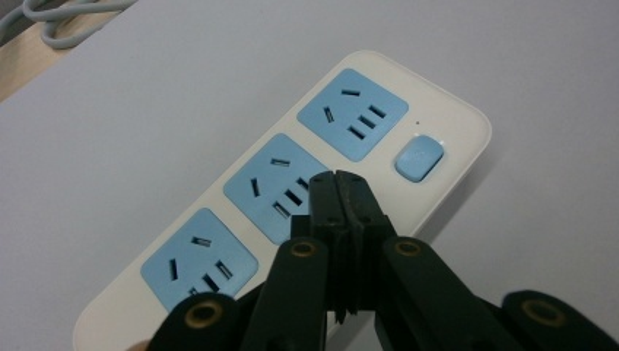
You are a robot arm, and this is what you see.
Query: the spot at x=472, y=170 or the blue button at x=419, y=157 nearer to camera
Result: the blue button at x=419, y=157
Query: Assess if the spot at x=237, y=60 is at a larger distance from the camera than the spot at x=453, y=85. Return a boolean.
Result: true
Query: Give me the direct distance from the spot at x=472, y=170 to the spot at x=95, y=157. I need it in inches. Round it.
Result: approximately 8 in
